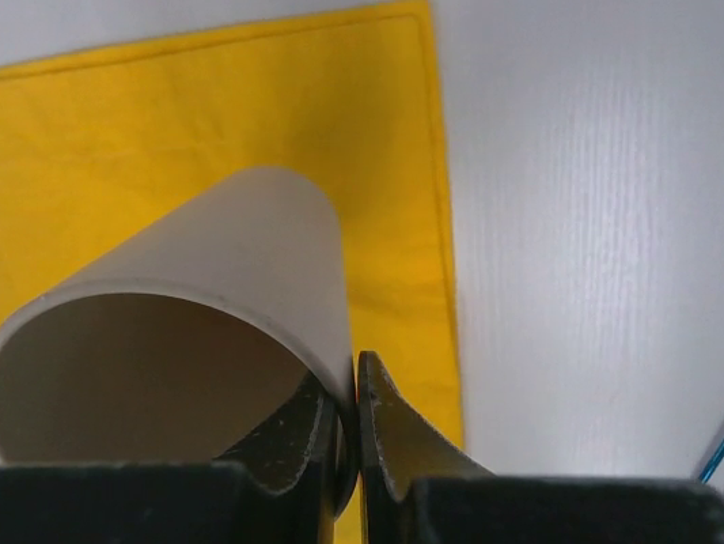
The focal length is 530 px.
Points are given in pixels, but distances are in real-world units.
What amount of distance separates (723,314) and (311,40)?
0.758 ft

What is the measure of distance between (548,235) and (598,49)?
0.268 ft

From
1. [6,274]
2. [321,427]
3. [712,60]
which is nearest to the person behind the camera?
[321,427]

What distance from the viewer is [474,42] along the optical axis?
22.6 centimetres

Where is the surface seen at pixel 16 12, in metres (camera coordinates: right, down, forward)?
(-0.166, -0.124, 0.256)

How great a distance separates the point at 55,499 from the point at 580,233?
0.25 metres

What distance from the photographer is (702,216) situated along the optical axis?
23.6 centimetres

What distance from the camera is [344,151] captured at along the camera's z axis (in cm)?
25.3

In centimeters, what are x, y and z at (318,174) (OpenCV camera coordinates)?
(-2.1, -4.7, 26.0)

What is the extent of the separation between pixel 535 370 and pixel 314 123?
0.558 ft

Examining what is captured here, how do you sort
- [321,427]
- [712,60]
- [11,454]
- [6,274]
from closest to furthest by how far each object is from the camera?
[321,427]
[11,454]
[712,60]
[6,274]

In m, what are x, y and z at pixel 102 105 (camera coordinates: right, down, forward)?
(-0.129, -0.083, 0.266)

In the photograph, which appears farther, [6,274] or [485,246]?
[6,274]

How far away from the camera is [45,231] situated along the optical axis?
0.30 meters

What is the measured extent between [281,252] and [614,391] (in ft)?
0.69

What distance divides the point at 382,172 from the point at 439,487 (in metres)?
0.23

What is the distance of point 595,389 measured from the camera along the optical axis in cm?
28.0

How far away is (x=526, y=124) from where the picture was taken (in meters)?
0.23

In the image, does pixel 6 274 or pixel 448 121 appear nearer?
pixel 448 121

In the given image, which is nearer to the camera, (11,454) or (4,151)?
(11,454)

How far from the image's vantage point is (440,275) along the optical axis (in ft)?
0.88

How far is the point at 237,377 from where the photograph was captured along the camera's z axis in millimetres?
194

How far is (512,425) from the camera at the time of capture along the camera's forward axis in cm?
29.7
